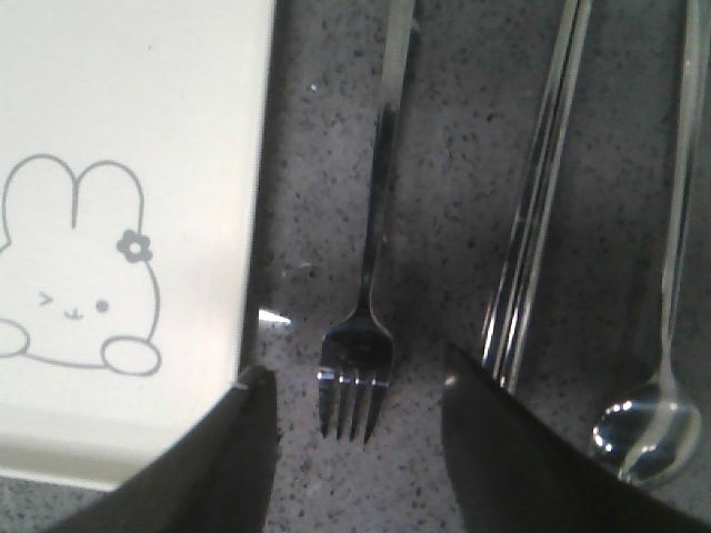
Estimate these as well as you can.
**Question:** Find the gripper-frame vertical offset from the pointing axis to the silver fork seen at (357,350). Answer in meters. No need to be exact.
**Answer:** 0.03 down

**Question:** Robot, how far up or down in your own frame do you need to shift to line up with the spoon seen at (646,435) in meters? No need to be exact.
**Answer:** 0.06 down

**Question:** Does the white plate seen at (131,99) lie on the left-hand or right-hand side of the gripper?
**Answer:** left

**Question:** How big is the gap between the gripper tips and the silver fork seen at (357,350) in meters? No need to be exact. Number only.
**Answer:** 0.07

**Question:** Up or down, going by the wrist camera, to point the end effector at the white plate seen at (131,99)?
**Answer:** up

